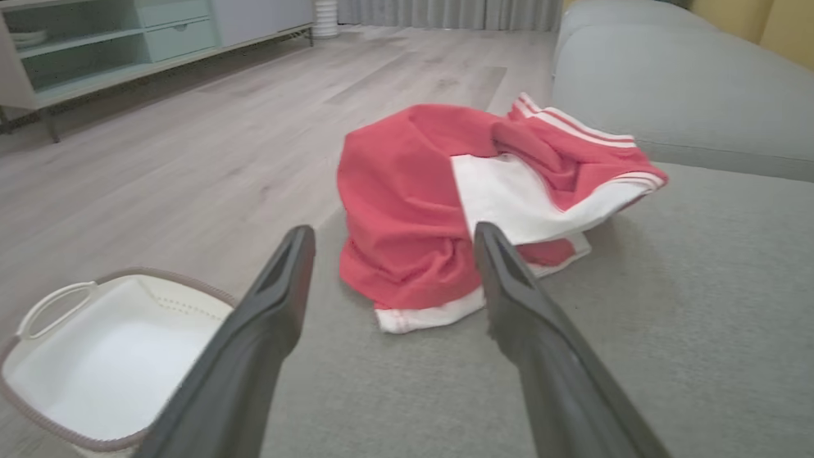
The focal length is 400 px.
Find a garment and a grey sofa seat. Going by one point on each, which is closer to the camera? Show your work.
Garment: pixel (447, 166), depth ≈ 27.2 cm
Grey sofa seat: pixel (725, 109), depth ≈ 60.7 cm
Comparison: 27.2 < 60.7
Closer to the camera: garment
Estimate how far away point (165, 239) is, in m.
0.982
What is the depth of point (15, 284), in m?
0.848
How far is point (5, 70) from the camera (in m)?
1.349
